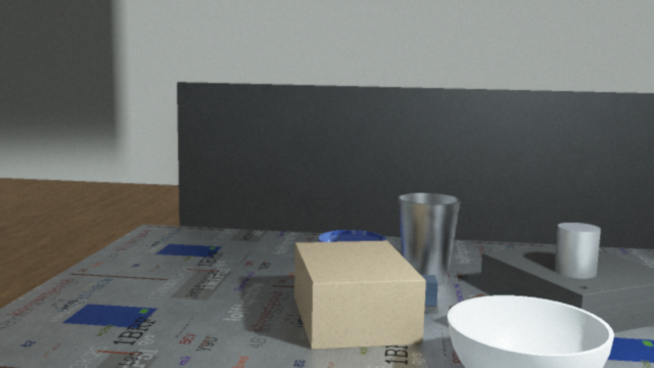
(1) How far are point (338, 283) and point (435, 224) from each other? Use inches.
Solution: 9.0in
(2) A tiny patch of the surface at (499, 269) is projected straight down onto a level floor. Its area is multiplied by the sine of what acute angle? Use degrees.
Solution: 0°
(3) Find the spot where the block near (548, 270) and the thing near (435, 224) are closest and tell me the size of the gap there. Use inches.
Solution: 1.6in
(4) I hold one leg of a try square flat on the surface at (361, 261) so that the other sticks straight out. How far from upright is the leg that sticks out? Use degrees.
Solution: 0°
